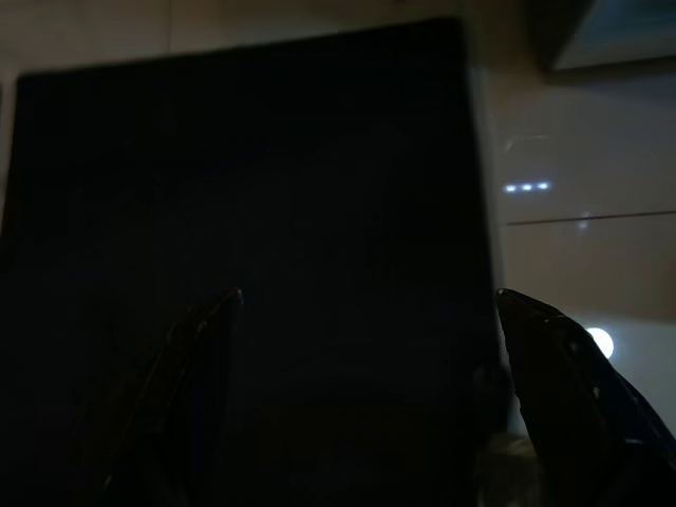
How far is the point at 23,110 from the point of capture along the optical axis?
2.819 ft

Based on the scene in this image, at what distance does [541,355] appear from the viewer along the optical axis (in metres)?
0.086

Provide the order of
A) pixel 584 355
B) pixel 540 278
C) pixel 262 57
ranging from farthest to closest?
pixel 262 57 > pixel 540 278 > pixel 584 355

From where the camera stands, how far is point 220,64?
828mm

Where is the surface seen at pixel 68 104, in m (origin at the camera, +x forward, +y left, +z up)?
(0.849, 0.546, 0.303)

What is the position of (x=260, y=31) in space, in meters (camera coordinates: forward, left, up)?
(0.834, 0.153, 0.440)

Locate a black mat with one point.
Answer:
(244, 211)

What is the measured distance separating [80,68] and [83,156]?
0.625ft

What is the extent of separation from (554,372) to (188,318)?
7.5cm

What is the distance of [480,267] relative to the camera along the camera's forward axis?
673 millimetres

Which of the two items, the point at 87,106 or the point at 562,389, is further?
the point at 87,106

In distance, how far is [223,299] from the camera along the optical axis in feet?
0.324

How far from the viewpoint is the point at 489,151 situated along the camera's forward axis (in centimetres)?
71.0

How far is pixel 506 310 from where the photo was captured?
10.7 cm

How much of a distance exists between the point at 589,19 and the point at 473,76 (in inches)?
7.81

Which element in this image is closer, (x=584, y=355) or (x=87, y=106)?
(x=584, y=355)

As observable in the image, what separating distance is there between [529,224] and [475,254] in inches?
3.86

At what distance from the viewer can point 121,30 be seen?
862 mm
